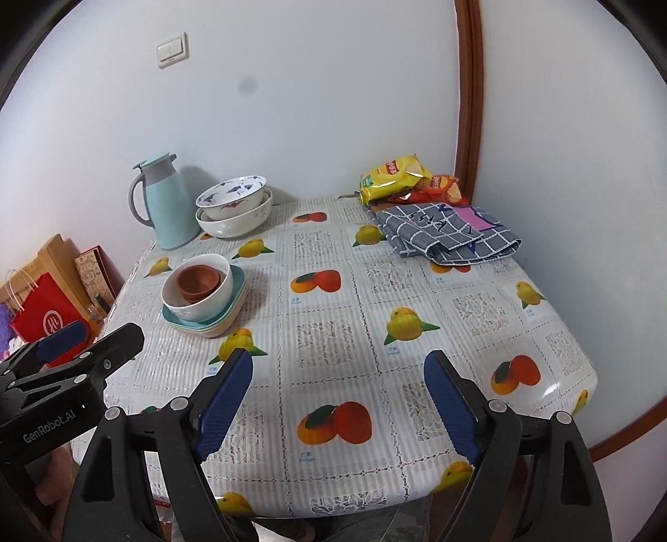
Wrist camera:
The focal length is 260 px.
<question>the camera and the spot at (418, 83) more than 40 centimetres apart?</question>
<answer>Yes</answer>
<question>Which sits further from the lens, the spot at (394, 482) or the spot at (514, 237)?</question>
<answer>The spot at (514, 237)</answer>
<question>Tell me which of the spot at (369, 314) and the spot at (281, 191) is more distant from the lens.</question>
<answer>The spot at (281, 191)</answer>
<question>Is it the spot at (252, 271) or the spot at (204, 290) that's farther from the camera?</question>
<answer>The spot at (252, 271)</answer>
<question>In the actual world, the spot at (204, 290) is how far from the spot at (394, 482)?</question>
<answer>Approximately 37.7 centimetres</answer>
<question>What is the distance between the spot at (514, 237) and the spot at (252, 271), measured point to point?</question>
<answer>Approximately 52.4 centimetres</answer>
